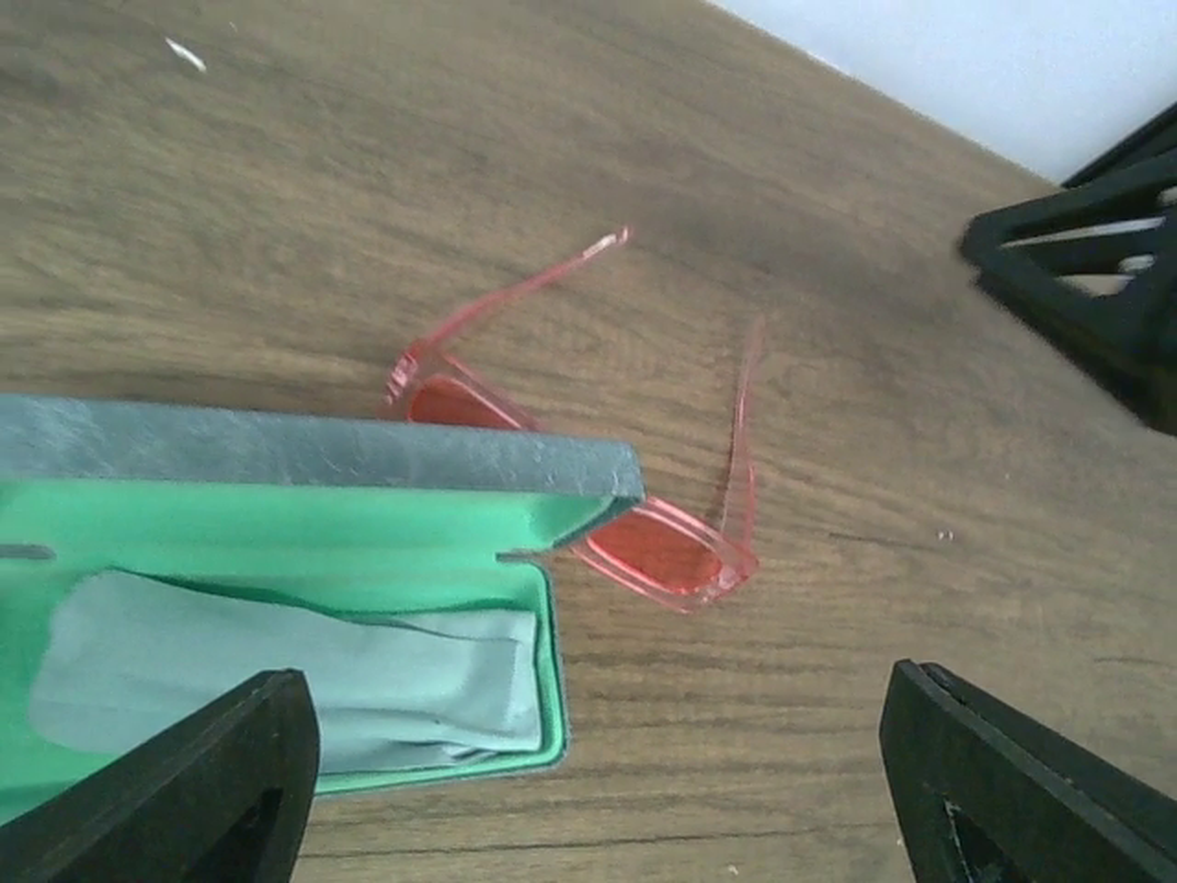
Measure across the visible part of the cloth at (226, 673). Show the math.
Real size ≈ 13.2 cm
Opposite edges: (44, 656), (537, 702)
Apparent size = √((537 − 44)² + (702 − 656)²) = 495 px
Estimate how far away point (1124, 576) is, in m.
0.449
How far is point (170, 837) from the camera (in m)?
0.065
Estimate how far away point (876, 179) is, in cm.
52.0
